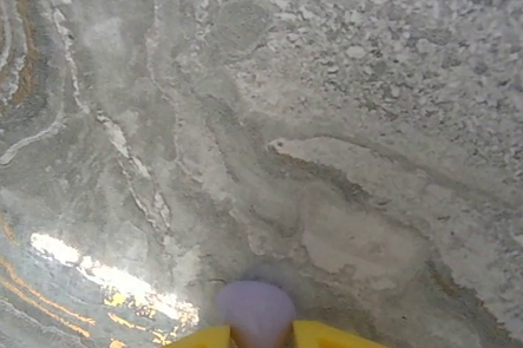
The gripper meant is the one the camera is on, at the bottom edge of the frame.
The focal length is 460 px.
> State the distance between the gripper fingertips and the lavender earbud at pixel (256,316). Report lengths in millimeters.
6mm from the fingertips.
